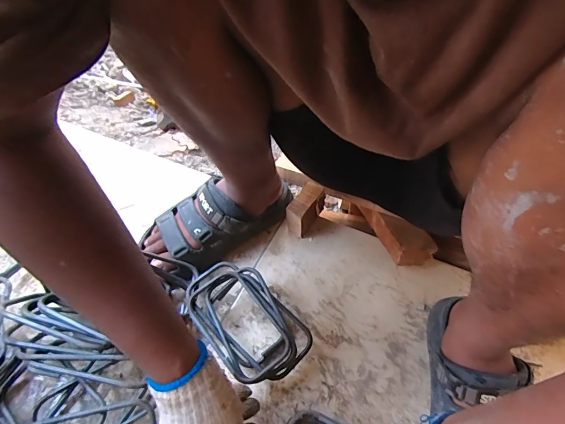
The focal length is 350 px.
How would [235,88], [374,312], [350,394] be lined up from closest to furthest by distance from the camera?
[235,88]
[350,394]
[374,312]

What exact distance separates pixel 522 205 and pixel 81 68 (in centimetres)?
26.1

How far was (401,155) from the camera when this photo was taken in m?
0.25

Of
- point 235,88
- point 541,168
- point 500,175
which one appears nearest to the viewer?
point 541,168

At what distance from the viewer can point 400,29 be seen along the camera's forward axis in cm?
17.0

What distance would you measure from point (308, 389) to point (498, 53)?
0.42 metres

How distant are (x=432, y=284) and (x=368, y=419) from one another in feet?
0.73

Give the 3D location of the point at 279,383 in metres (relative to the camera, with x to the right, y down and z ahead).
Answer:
(-0.002, 0.222, 0.451)

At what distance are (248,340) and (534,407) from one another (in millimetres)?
346

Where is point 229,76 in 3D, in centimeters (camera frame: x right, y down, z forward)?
(-3.7, -9.8, 26.6)

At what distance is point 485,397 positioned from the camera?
1.160 ft

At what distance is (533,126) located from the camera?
6.01 inches

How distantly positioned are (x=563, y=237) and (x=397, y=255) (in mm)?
367

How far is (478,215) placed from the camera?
0.670 ft

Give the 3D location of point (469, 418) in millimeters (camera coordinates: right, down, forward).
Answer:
(146, 160, 255)

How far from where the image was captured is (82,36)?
21.4 centimetres

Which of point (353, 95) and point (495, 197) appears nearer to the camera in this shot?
point (495, 197)

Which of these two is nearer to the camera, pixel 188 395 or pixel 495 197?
pixel 495 197

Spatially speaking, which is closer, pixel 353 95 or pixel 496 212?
pixel 496 212

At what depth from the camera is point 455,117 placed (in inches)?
7.66

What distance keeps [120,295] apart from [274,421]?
25.9cm

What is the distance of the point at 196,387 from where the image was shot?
305 millimetres

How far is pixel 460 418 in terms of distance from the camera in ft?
0.85
